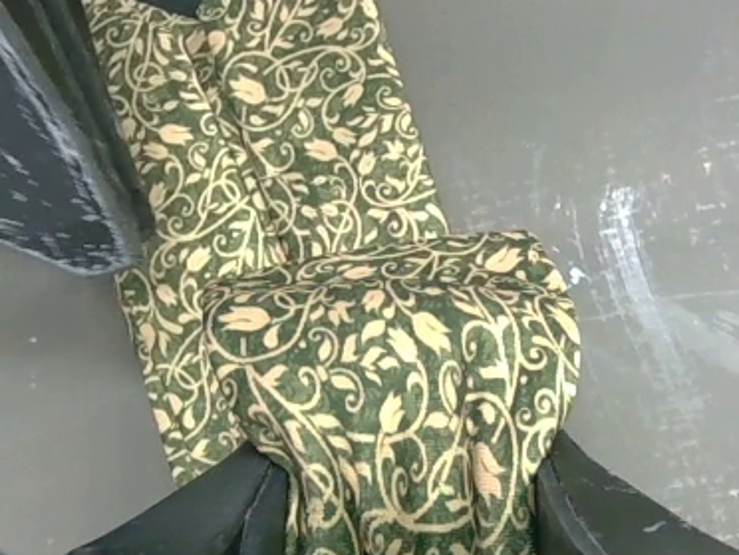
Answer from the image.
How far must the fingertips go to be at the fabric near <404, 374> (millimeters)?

Around 46 millimeters.

